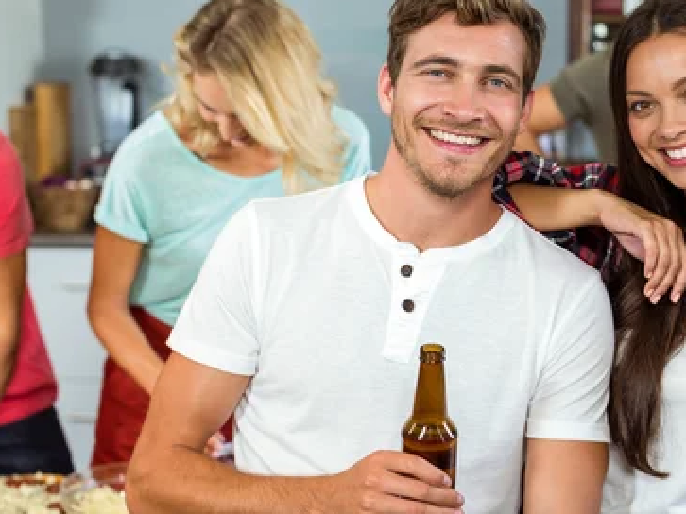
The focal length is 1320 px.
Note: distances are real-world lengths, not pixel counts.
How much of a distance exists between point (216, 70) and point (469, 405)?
1.02m

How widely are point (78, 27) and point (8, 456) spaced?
2.33m

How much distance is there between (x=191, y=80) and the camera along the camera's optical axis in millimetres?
2550

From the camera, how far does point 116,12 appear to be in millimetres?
4594

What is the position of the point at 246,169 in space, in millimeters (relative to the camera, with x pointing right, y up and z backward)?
(-190, 174, -2636)

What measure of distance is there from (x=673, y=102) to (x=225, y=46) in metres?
0.98

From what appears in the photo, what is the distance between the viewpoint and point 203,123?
8.54 ft

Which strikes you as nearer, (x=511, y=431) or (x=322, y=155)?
(x=511, y=431)

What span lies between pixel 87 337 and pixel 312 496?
260 centimetres

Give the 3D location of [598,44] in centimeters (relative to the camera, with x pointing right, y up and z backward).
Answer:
(81, 67, -415)

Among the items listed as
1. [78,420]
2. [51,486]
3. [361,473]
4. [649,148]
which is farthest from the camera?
[78,420]

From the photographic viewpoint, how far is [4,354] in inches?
96.9

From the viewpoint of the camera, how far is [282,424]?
1.70 m

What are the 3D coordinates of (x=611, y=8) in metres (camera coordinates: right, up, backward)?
(0.85, 0.78, -4.14)

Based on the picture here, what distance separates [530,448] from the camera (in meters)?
1.70

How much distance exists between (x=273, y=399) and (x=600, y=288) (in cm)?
46

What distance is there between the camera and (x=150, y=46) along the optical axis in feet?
15.1

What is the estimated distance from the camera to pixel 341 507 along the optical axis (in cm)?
153

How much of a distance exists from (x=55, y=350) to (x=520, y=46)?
2686 mm

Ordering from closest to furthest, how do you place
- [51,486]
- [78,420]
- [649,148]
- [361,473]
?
1. [361,473]
2. [649,148]
3. [51,486]
4. [78,420]

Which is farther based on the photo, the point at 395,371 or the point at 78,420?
the point at 78,420

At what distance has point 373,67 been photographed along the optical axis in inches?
174
